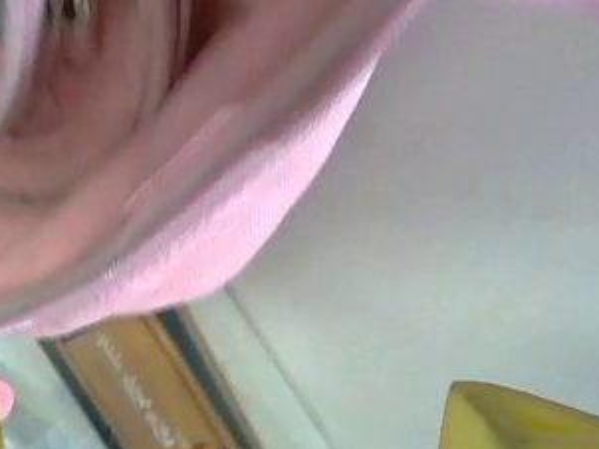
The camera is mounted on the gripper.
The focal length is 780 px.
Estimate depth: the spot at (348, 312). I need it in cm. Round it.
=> 22 cm.
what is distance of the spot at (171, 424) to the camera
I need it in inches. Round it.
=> 12 in.
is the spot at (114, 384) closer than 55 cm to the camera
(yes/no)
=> Yes.
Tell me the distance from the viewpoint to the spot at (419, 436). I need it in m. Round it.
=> 0.22 m.
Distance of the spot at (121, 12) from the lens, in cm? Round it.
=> 14 cm.
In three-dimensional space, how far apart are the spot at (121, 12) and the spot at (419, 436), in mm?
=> 144 mm.
